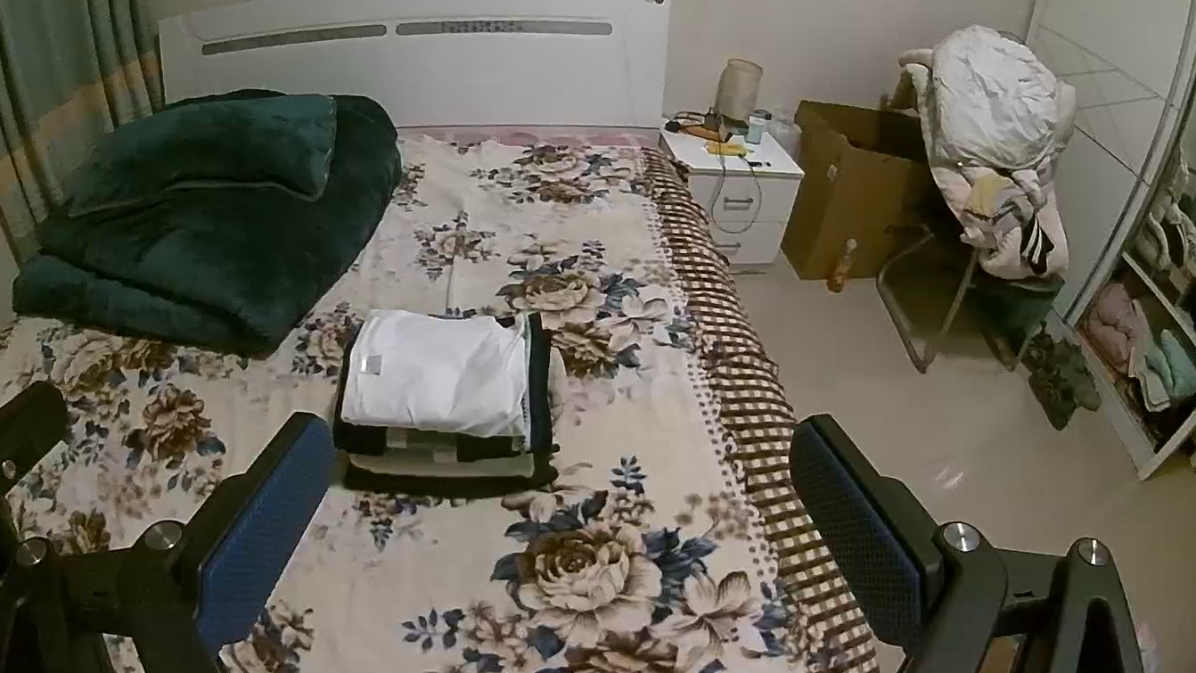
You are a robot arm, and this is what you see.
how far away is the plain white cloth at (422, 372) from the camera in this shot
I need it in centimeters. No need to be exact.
about 70 centimeters
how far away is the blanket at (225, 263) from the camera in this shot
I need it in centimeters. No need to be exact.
about 90 centimeters
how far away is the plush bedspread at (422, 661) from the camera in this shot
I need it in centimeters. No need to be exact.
about 55 centimeters
